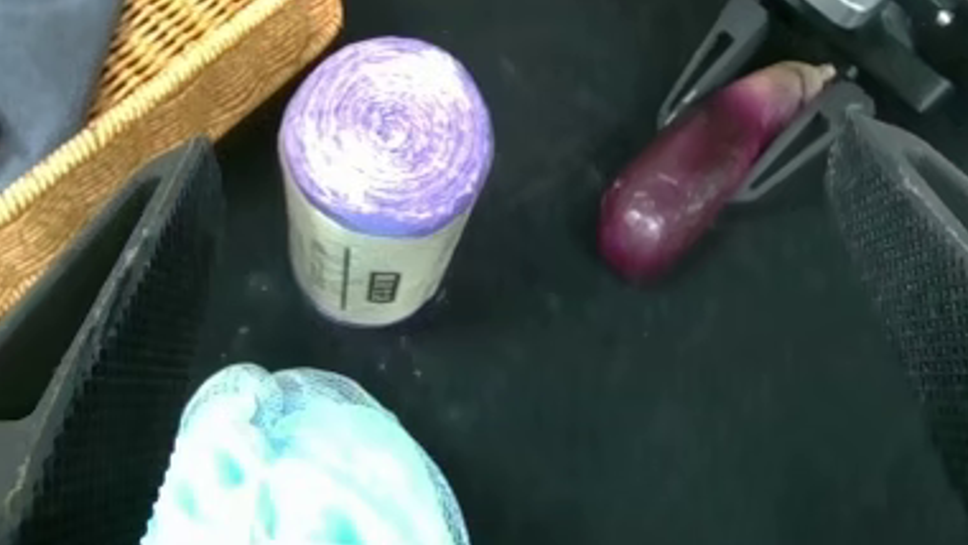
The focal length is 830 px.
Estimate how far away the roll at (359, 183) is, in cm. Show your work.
Real span ~ 5.9 cm
Edges: (286, 192), (486, 170)
Span in the image = sqrt((486 - 286)**2 + (192 - 170)**2) = 201 px
Distance = focal length * real span / span in the image = 830 * 5.9 / 201 = 24.4 cm
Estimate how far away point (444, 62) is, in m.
0.25
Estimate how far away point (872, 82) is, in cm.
35.3
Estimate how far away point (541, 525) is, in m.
0.31
